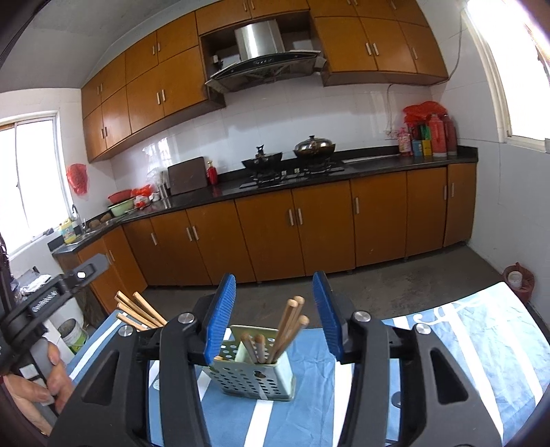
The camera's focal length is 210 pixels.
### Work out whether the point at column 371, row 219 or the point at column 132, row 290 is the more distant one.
The point at column 132, row 290.

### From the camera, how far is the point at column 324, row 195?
1.30 meters.

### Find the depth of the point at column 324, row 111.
1.61 meters.

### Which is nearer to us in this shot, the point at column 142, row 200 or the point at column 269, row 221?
The point at column 269, row 221.

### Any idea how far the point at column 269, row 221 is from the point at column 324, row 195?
0.39 meters.

